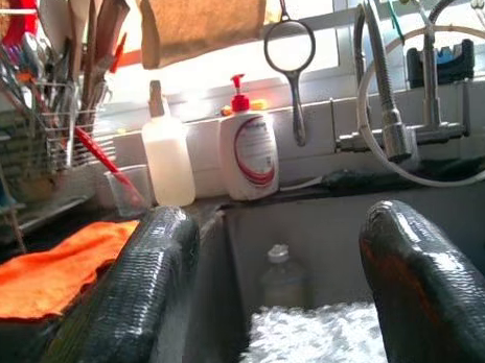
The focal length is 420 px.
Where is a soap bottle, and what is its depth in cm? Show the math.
Pixel: (163, 135)
Endpoints: (146, 146), (185, 140)
Apparent span = sqrt((185 - 146)^2 + (146 - 140)^2) = 39 px
Actual span ≈ 6.3 cm
Distance = focal length * actual span / apparent span = 420 * 6.3 / 39 = 67.8 cm
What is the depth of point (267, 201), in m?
0.644
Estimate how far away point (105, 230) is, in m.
0.562
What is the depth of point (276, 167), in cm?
65.9
